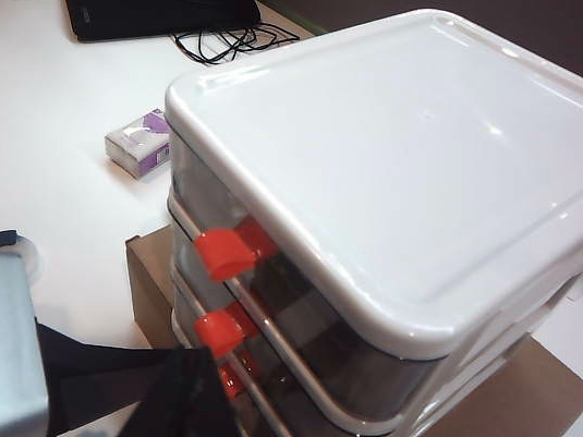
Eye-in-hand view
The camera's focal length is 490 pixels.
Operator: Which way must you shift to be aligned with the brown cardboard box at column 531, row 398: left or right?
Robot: Right, judging by the image.
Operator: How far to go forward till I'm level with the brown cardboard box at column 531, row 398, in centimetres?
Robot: About 10.7 cm, forward only.
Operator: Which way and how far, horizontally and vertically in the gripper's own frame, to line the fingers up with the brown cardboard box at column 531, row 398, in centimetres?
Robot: Shift 16.4 cm to the right and 16.3 cm down.
